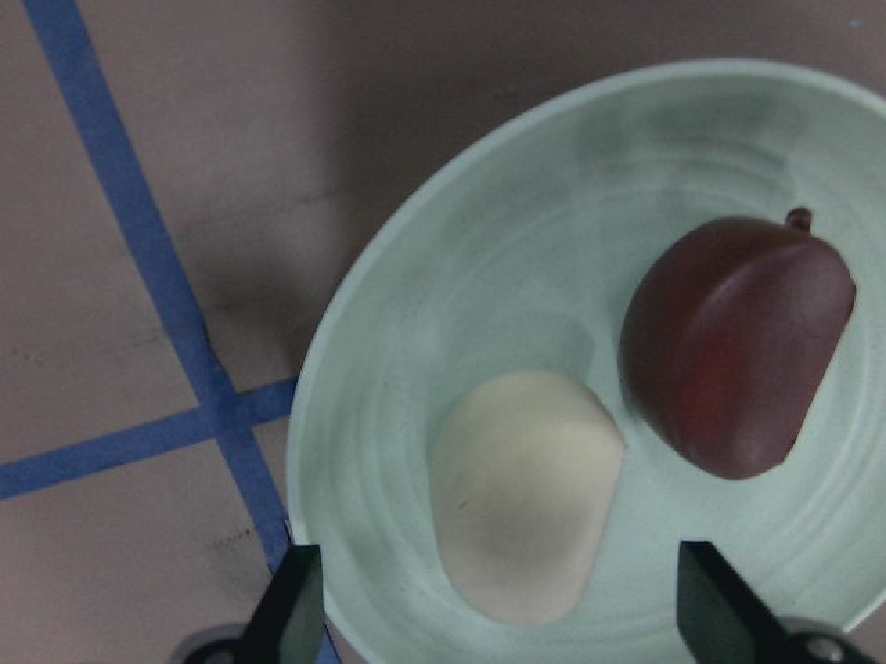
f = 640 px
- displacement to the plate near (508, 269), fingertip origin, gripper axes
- right 0.4 cm, up 7.4 cm, forward 1.4 cm
